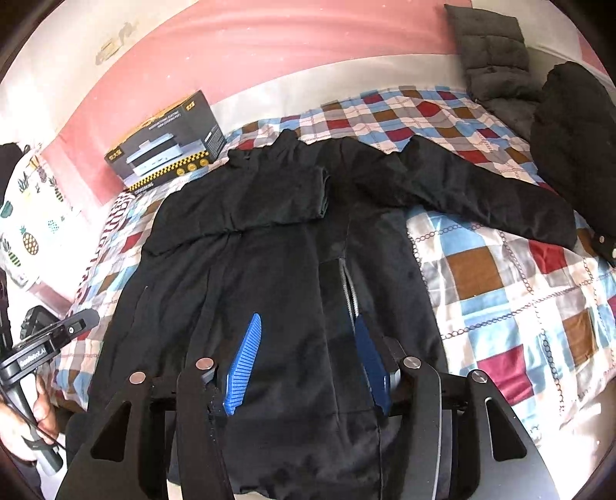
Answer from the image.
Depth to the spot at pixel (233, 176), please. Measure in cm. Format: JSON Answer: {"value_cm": 49}
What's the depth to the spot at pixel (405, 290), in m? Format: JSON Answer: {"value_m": 0.24}
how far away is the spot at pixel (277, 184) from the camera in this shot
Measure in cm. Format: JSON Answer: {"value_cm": 38}
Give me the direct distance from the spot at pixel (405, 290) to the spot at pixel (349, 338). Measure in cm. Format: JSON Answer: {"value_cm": 8}
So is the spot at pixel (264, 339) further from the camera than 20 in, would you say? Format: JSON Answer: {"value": false}
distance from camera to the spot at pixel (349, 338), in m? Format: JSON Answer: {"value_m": 0.22}
